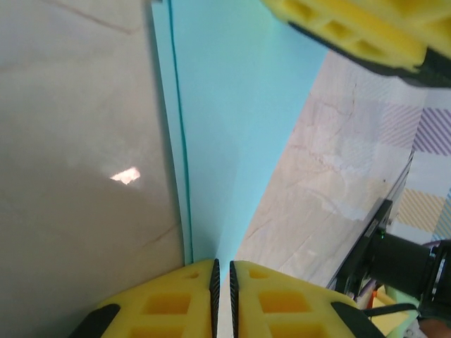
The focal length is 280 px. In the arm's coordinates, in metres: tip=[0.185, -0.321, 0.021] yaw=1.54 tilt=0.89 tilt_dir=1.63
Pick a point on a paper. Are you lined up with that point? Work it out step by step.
Paper: pixel (246, 67)
Where the gripper would land, going straight down: (209, 266)
Gap right in the image ≈ 0.016 m
Gap up in the image ≈ 0.066 m
Image right, in the arm's axes = (cos(yaw), sin(yaw)) = (cos(1.54), sin(1.54)) = (0.031, 1.000)
Image up, in the arm's axes = (-sin(yaw), cos(yaw)) = (-1.000, 0.031)
Move = gap right × image right + gap up × image up = 0.016 × (0.031, 1.000) + 0.066 × (-1.000, 0.031) = (-0.066, 0.018) m
New position = tip + move = (0.185, -0.321) + (-0.066, 0.018) = (0.119, -0.303) m
Distance to move = √((-0.066)² + 0.018²) = 0.068 m
Lined up (within 0.02 m)? 0.068 ≥ 0.02, so no
